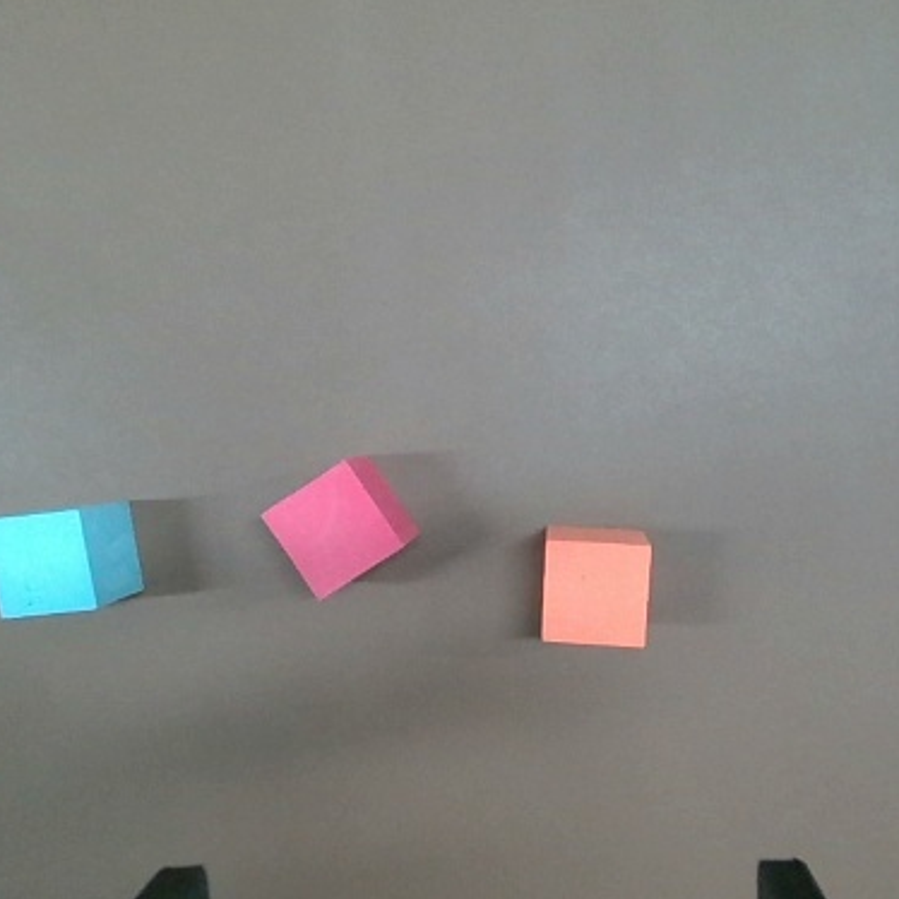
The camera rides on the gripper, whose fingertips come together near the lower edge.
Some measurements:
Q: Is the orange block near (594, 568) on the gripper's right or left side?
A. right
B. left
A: A
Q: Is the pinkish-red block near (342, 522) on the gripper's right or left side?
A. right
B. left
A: B
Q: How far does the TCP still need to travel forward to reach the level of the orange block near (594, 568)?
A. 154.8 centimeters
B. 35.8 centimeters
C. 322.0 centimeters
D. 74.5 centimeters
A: B
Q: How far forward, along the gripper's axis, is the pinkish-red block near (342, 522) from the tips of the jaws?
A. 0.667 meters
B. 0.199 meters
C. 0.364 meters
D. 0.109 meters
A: C
